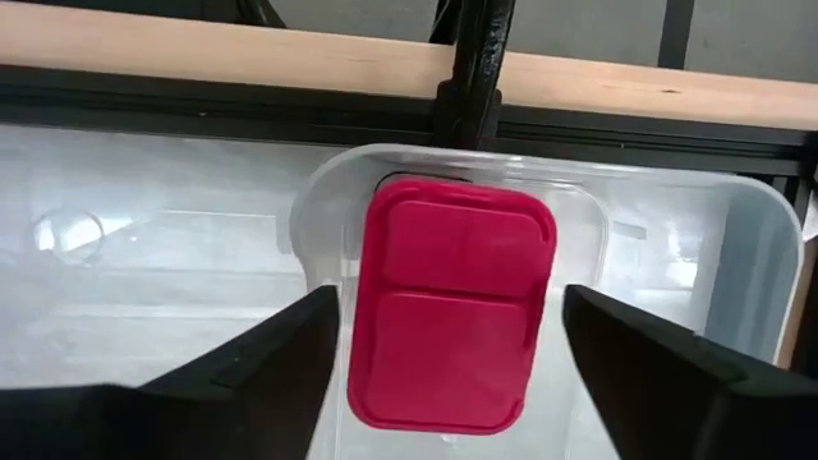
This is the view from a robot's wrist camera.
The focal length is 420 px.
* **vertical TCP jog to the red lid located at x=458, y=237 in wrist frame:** Up by 1.9 centimeters
